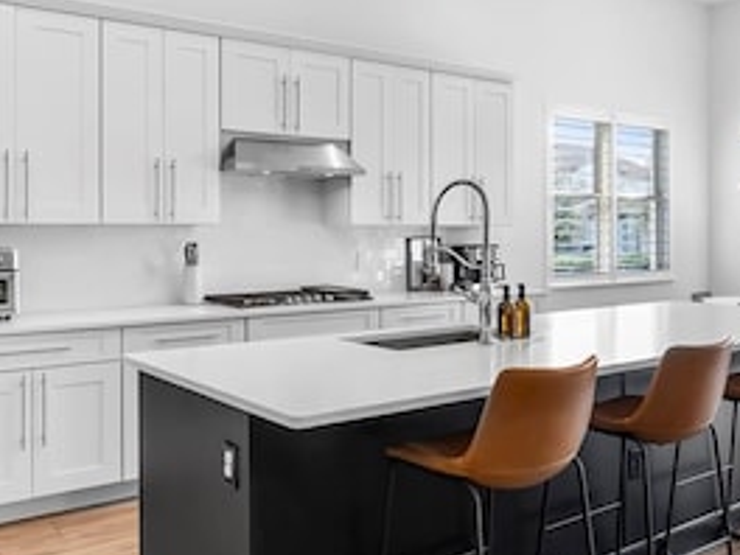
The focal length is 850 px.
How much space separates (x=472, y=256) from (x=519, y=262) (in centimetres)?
66

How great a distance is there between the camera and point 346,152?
16.9ft

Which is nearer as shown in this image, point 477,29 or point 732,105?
point 477,29

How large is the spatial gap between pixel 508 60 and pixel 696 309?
2.88 m

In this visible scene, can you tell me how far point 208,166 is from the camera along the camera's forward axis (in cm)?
457

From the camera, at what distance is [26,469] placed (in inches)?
147

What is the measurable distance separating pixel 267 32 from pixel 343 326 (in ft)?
5.72

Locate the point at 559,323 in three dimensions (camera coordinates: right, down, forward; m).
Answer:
(0.84, 0.20, 3.83)

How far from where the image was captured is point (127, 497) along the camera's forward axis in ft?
13.6

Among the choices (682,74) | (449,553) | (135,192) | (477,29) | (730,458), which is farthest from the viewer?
(682,74)

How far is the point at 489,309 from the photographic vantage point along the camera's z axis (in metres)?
3.29

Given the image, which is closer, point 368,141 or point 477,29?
point 368,141

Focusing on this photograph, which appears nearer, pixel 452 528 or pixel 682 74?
pixel 452 528

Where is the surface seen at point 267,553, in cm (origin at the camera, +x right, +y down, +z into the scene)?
(-27, 72, 225)

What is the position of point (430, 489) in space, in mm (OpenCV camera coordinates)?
(180, 637, 2596)

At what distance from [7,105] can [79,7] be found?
1.96 ft

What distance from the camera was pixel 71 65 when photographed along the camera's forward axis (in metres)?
4.05

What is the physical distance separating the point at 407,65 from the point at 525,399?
3.64 m

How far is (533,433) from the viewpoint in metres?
2.18

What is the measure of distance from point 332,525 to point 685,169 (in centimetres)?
660

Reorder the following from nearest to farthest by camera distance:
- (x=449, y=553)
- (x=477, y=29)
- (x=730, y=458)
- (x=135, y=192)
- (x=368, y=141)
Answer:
(x=449, y=553) → (x=730, y=458) → (x=135, y=192) → (x=368, y=141) → (x=477, y=29)

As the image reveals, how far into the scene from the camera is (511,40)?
658 centimetres

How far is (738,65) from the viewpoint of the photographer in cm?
791
